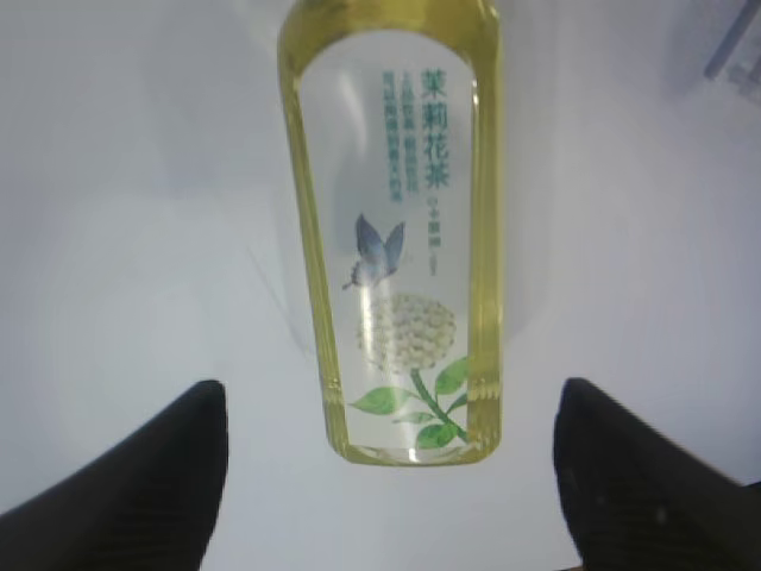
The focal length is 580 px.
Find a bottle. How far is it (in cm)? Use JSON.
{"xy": [389, 82], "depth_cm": 14.2}
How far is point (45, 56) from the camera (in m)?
0.204
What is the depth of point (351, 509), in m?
0.271
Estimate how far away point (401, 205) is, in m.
0.153
